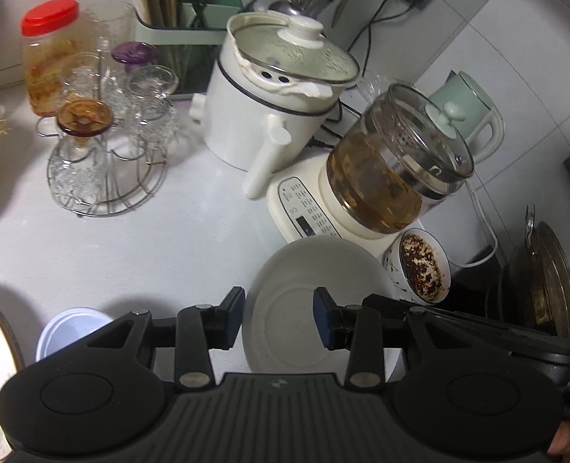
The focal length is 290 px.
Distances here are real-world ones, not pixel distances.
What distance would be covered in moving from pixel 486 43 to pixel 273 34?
714 millimetres

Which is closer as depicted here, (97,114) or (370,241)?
(97,114)

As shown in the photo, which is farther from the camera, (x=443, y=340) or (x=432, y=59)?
(x=432, y=59)

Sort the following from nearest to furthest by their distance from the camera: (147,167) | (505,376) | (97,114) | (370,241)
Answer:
(505,376) < (97,114) < (147,167) < (370,241)

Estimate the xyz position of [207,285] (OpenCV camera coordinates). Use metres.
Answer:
(-0.087, 0.061, 0.318)

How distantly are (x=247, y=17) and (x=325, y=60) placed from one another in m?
0.127

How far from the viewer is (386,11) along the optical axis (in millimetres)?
488

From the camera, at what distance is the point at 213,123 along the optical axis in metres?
0.359

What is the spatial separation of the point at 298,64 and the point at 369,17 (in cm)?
41.1

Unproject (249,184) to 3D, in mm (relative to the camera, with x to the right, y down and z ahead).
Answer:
(-43, -57, 348)

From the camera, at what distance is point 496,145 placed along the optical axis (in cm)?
49.6

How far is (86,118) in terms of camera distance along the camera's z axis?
0.650ft

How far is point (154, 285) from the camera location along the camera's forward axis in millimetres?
292

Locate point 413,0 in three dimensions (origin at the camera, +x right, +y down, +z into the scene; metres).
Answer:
(0.299, -0.530, 0.464)

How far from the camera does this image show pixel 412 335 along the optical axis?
0.085 meters

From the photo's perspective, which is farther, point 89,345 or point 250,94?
point 250,94

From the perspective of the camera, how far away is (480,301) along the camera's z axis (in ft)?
1.585

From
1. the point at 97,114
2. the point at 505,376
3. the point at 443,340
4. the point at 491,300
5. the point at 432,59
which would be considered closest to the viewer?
the point at 505,376

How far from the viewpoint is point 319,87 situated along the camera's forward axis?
27.3 centimetres

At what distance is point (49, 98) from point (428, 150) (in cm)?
50.7

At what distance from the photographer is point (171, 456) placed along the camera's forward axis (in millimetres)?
36

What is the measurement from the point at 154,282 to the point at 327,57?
321 millimetres

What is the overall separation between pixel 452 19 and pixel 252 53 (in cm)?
69.9
